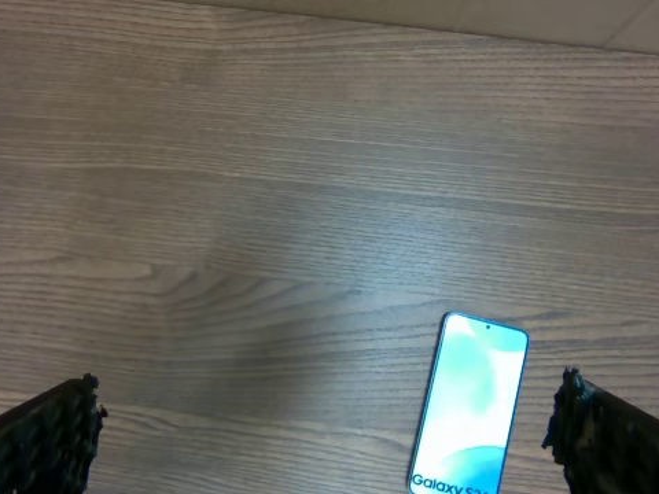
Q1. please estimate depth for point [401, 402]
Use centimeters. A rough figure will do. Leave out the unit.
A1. 39

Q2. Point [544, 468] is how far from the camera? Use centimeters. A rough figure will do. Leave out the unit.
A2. 39

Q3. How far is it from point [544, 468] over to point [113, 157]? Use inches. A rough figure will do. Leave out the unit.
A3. 19

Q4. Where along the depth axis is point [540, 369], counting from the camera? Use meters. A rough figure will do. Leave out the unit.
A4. 0.40

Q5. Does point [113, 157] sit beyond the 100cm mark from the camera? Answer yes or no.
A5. No.

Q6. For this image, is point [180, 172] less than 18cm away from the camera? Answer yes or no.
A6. No.

